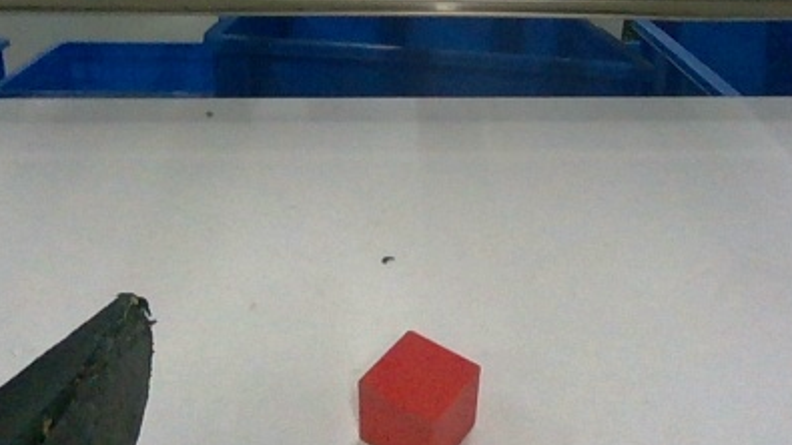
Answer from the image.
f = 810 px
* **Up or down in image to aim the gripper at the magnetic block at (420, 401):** Down
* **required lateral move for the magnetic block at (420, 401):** Left
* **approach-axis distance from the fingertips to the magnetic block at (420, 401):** 0.137 metres
